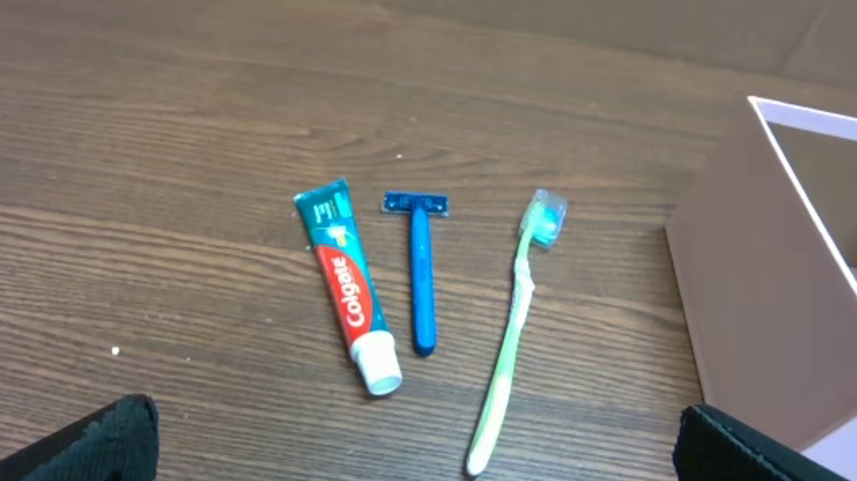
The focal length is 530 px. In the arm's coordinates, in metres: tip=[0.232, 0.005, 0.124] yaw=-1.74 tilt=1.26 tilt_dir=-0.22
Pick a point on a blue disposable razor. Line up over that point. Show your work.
Blue disposable razor: at (420, 272)
Spot straight below the gripper: below the picture
Gap right in the picture ≈ 0.020 m
Gap up in the picture ≈ 0.150 m
Picture right, in the arm's axes = (cos(yaw), sin(yaw)) = (cos(-1.74), sin(-1.74)) = (-0.168, -0.986)
Picture up, in the arm's axes = (-sin(yaw), cos(yaw)) = (0.986, -0.168)
Move = gap right × picture right + gap up × picture up = 0.020 × (-0.168, -0.986) + 0.150 × (0.986, -0.168) = (0.145, -0.045) m
Goal = tip + move = (0.232, 0.005) + (0.145, -0.045) = (0.377, -0.040) m
Distance to move = √(0.145² + (-0.045)²) = 0.152 m
Already lined up (within 0.02 m)? 0.152 ≥ 0.02, so no
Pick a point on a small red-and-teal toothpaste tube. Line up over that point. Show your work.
Small red-and-teal toothpaste tube: at (350, 286)
Spot straight below the gripper: below the picture
Gap right in the picture ≈ -0.016 m
Gap up in the picture ≈ 0.126 m
Picture right, in the arm's axes = (cos(yaw), sin(yaw)) = (cos(-1.74), sin(-1.74)) = (-0.168, -0.986)
Picture up, in the arm's axes = (-sin(yaw), cos(yaw)) = (0.986, -0.168)
Move = gap right × picture right + gap up × picture up = -0.016 × (-0.168, -0.986) + 0.126 × (0.986, -0.168) = (0.127, -0.005) m
Goal = tip + move = (0.232, 0.005) + (0.127, -0.005) = (0.359, 0.000) m
Distance to move = √(0.127² + (-0.005)²) = 0.127 m
Already lined up (within 0.02 m)? 0.127 ≥ 0.02, so no
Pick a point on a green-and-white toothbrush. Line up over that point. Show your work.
Green-and-white toothbrush: at (509, 346)
Spot straight below the gripper: below the picture
Gap right in the picture ≈ 0.066 m
Gap up in the picture ≈ 0.108 m
Picture right, in the arm's axes = (cos(yaw), sin(yaw)) = (cos(-1.74), sin(-1.74)) = (-0.168, -0.986)
Picture up, in the arm's axes = (-sin(yaw), cos(yaw)) = (0.986, -0.168)
Move = gap right × picture right + gap up × picture up = 0.066 × (-0.168, -0.986) + 0.108 × (0.986, -0.168) = (0.095, -0.083) m
Goal = tip + move = (0.232, 0.005) + (0.095, -0.083) = (0.327, -0.078) m
Distance to move = √(0.095² + (-0.083)²) = 0.126 m
Already lined up (within 0.02 m)? 0.126 ≥ 0.02, so no
